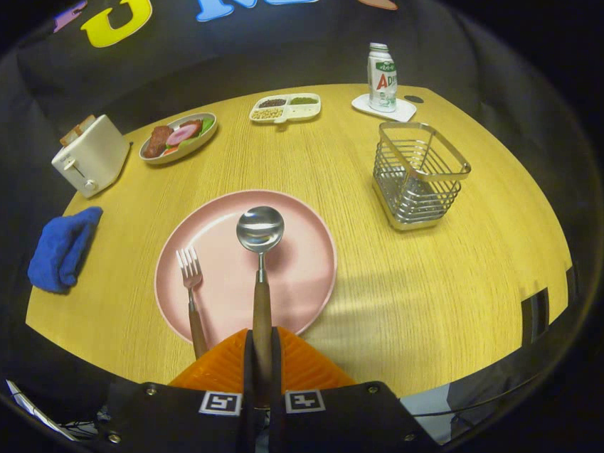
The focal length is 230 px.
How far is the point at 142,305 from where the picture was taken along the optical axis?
0.734 ft

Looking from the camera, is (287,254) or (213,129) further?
(213,129)

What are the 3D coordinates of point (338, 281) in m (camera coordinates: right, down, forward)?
(0.037, 0.062, 0.224)

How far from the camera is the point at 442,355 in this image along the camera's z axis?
0.156m

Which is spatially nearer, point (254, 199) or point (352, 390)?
point (352, 390)

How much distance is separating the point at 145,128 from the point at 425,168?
847mm

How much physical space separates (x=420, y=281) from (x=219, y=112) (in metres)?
0.645

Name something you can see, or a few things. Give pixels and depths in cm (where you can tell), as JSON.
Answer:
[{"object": "crumpled blue cloth", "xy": [62, 249]}, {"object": "pink plate", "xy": [311, 259], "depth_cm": 23.3}, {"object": "wooden table", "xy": [444, 294], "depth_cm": 19.7}, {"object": "spoon", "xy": [260, 259]}, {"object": "white bottle", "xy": [382, 77]}, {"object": "fork", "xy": [191, 294], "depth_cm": 21.3}]

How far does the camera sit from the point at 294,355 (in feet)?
0.340

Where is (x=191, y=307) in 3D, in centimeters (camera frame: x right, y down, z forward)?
(-10.7, 9.2, 19.9)

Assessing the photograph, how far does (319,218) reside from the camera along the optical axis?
23.9 centimetres

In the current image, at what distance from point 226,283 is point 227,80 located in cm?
70.0

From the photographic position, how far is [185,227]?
0.260 meters

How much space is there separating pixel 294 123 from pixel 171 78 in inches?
19.43

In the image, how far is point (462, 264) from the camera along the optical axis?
0.702 feet

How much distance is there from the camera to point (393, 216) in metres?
0.242

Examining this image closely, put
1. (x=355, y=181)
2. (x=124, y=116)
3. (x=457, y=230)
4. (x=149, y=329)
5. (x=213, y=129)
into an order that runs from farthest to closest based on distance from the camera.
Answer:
(x=124, y=116)
(x=213, y=129)
(x=355, y=181)
(x=457, y=230)
(x=149, y=329)

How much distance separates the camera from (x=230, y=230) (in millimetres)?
271
